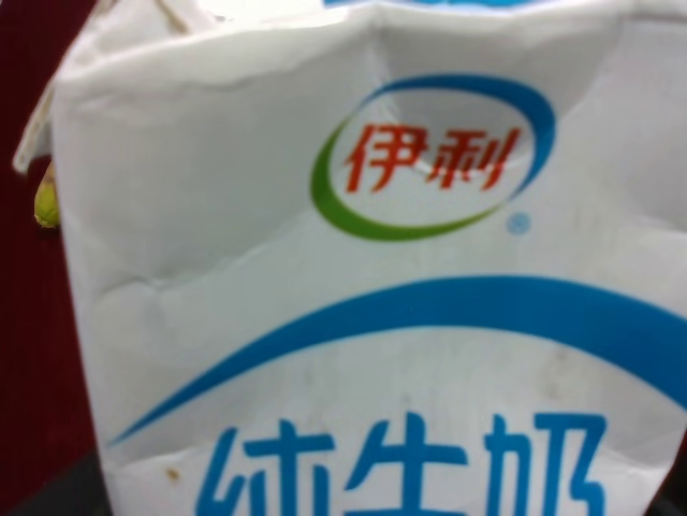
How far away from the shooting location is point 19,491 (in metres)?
0.378

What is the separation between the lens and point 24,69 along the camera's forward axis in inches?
16.88

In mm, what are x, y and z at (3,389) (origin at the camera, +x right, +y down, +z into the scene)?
(-204, 77, 392)

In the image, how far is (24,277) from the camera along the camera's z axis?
412 millimetres

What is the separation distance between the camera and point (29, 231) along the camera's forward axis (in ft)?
1.381

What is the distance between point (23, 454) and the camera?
38.2 centimetres

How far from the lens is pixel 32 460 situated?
0.381 meters

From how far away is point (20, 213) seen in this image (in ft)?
1.394

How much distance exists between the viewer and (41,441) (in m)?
0.382

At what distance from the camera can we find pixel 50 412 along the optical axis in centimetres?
38.6
